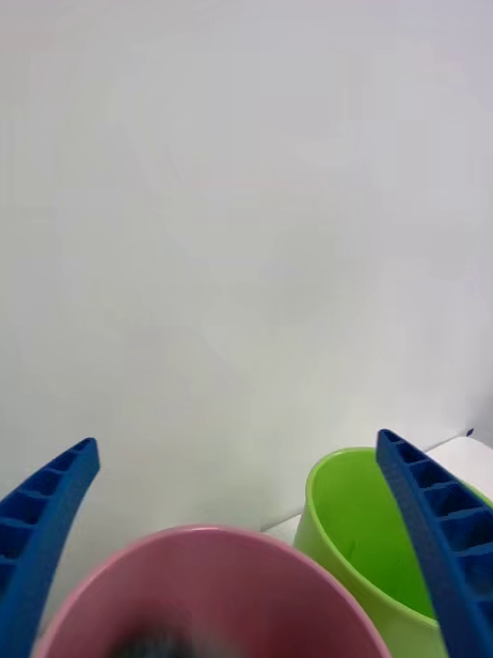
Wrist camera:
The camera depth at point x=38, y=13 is 8.6 inches.
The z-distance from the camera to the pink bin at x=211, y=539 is 10.1 inches.
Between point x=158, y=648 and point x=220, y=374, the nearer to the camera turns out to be point x=158, y=648.
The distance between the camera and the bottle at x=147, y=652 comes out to 9.7 inches.
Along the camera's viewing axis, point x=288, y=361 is 17.4 inches out.
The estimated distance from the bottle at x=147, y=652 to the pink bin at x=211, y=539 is 2.9 inches.
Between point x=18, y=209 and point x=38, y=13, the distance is 4.0 inches.
